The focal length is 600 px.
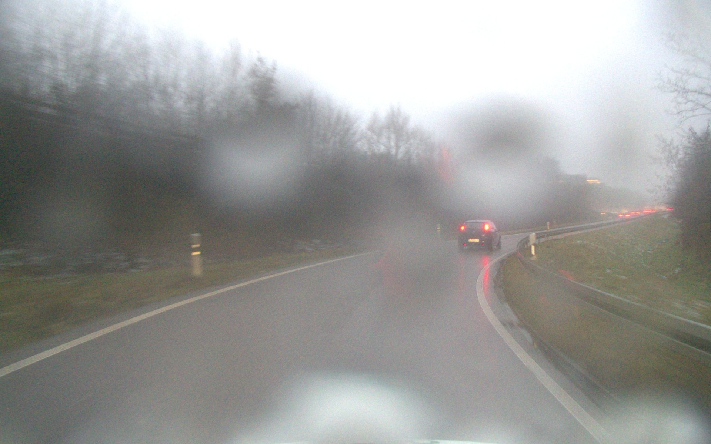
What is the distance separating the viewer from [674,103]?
83.3 feet

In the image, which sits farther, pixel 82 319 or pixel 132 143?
pixel 132 143

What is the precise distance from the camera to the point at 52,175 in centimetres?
1907

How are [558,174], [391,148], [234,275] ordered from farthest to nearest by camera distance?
1. [391,148]
2. [234,275]
3. [558,174]

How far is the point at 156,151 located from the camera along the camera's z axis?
22983 mm

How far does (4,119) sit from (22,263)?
14.7ft

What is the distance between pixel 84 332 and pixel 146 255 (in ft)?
44.5

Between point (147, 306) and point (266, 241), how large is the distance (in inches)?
797

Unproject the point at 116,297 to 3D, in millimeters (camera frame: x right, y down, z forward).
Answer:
(-3935, 1210, 9589)

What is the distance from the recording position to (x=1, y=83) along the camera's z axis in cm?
2005

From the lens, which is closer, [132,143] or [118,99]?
[118,99]

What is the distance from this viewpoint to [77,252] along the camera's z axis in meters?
17.4

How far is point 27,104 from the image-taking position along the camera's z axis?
18365mm

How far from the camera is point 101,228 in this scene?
20.0 meters

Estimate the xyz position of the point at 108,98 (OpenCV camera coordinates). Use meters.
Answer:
(-8.49, -3.85, 20.11)

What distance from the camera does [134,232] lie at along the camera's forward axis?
21.4 m

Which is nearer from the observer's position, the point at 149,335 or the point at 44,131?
the point at 149,335

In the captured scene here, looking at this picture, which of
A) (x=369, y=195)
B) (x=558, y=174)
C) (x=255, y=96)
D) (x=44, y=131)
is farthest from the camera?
(x=369, y=195)

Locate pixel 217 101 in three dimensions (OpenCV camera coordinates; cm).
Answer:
(-749, -584, 3123)

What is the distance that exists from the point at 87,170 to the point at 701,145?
22.7m

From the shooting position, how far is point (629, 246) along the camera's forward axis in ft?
131

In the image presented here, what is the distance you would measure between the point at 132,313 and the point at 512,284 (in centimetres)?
775

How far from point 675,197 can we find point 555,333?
16836 mm
